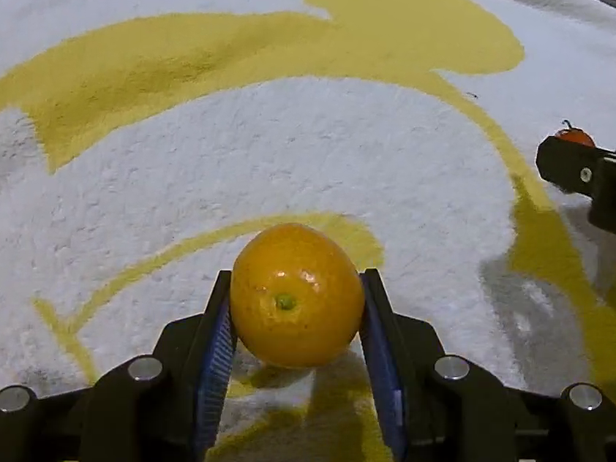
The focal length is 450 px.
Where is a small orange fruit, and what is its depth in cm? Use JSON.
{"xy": [296, 294], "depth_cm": 9.4}
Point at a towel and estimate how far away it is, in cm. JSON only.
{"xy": [32, 175], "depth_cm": 15.8}
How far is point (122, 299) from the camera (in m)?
0.13
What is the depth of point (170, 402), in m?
0.07
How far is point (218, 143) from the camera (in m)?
0.18
